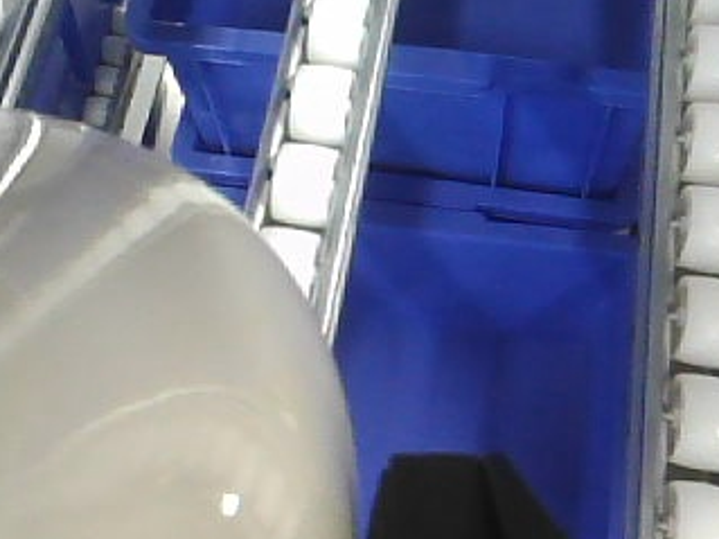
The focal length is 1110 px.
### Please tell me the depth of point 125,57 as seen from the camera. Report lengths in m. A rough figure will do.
1.01 m

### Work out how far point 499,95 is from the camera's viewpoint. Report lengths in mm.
681 mm

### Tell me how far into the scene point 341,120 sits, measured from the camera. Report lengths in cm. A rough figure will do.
42 cm

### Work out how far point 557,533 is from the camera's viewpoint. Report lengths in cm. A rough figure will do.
10 cm

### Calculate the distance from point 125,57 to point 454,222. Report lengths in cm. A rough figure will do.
38 cm

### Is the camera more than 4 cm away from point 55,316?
yes

